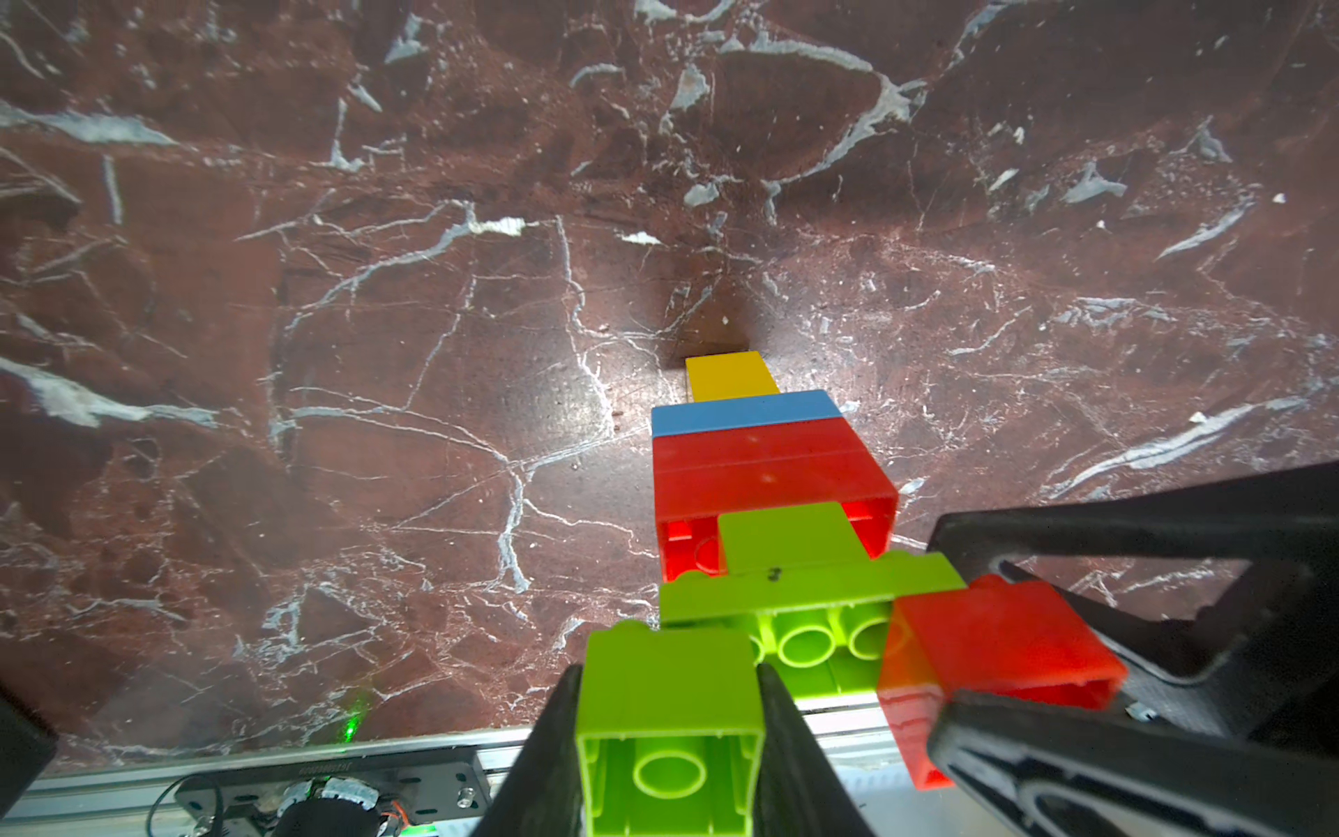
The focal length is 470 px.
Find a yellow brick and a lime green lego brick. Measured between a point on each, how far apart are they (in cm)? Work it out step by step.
Yellow brick: at (722, 376), depth ≈ 18.9 cm
Lime green lego brick: at (811, 612), depth ≈ 10.0 cm
Offset in the image plane ≈ 5.5 cm
Depth offset = 18.9 - 10.0 = 8.9 cm
Straight-line distance = sqrt(offset in the image plane^2 + depth offset^2) = sqrt(5.5^2 + 8.9^2) = 10.5 cm
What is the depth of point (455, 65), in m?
0.155
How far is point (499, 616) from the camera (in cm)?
27.4
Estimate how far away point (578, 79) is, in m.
0.159
